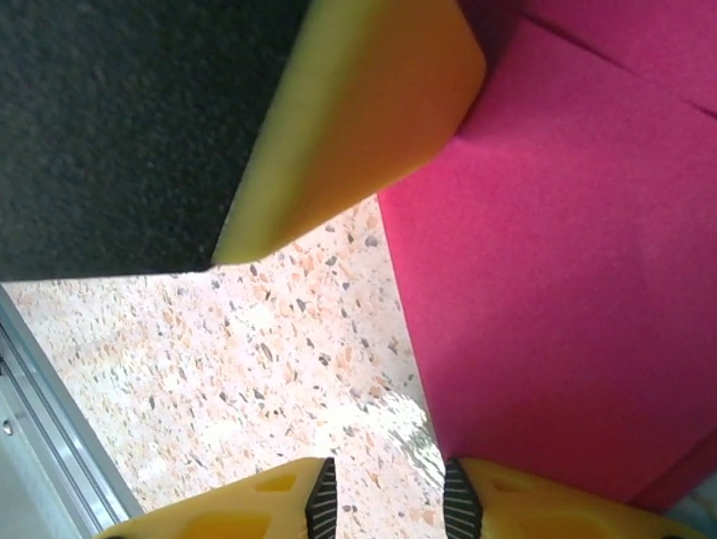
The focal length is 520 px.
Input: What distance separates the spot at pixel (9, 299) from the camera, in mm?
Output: 273 mm
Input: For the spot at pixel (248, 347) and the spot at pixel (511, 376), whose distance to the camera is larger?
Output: the spot at pixel (248, 347)
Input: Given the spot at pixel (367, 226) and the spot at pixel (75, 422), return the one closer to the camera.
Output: the spot at pixel (367, 226)
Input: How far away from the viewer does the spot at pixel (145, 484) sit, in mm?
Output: 202 mm
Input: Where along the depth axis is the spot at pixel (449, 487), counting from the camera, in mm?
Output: 85 mm
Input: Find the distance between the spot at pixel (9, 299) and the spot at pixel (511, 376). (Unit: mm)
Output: 280 mm
